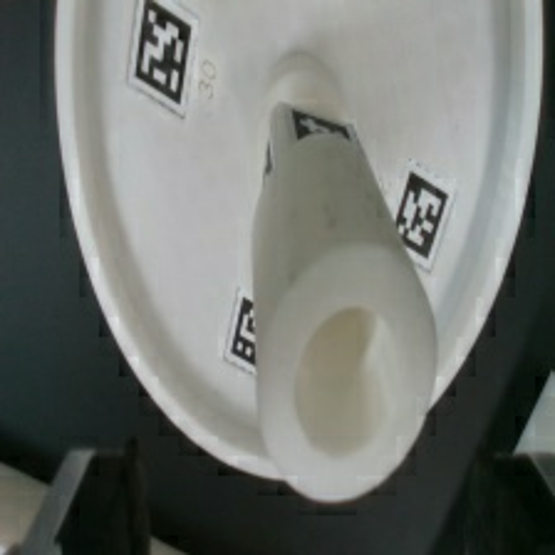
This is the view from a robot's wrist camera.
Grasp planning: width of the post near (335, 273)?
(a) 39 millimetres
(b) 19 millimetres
a
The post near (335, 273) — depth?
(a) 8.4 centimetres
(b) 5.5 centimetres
a
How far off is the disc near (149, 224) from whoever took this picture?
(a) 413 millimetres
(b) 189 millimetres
b
